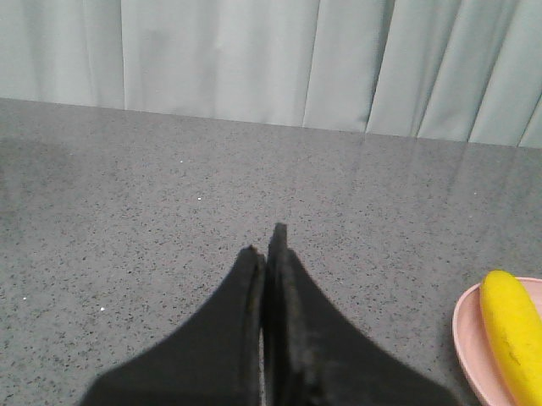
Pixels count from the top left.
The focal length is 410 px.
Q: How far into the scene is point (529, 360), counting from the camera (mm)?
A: Depth: 286 millimeters.
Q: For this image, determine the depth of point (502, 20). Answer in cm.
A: Depth: 67.8 centimeters.
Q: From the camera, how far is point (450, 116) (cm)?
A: 75.8 centimeters or so.
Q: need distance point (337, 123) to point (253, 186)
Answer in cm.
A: I get 28.5 centimeters.
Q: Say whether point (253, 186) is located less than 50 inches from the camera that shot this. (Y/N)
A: Y
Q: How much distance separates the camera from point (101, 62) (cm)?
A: Around 71.6 centimeters.
